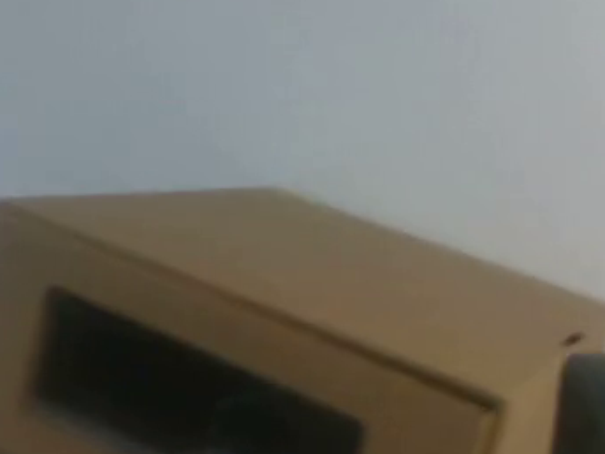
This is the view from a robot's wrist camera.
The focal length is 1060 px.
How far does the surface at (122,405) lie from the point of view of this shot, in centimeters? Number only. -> 48.0
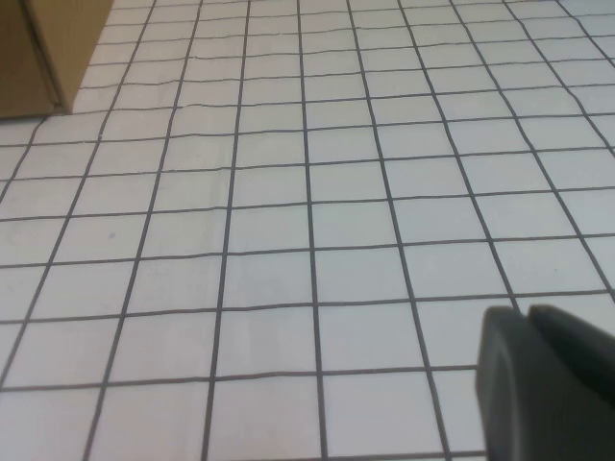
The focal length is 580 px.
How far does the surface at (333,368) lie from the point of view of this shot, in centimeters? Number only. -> 25.4
